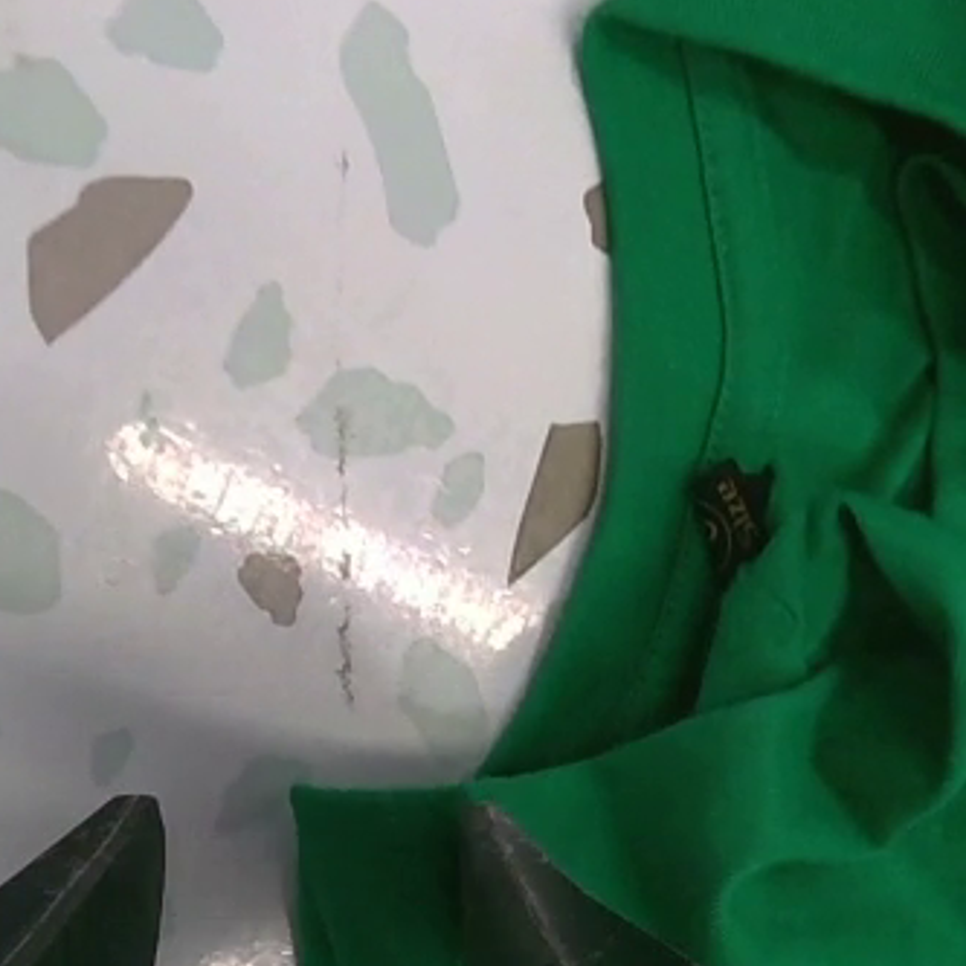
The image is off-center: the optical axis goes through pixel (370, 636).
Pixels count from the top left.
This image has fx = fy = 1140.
Question: What is the camera-relative position of the small dark tag, in inches, with the axes x right, y down, z forward?
Answer: (2.1, -0.8, 6.7)

